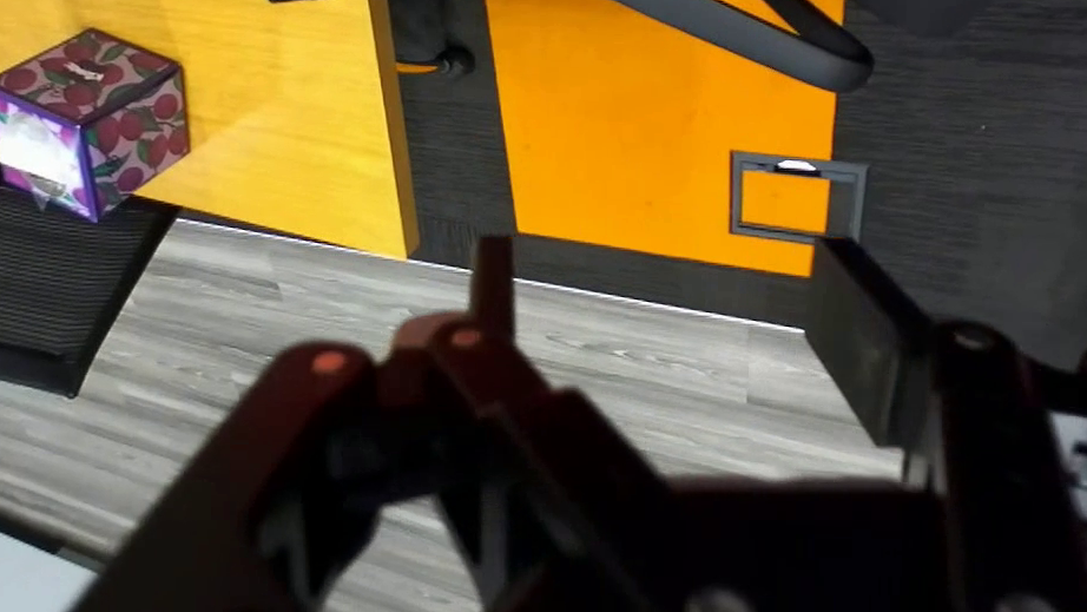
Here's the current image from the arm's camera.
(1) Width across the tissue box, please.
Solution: About 18.4 centimetres.
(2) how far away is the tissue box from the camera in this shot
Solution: About 76.7 centimetres.
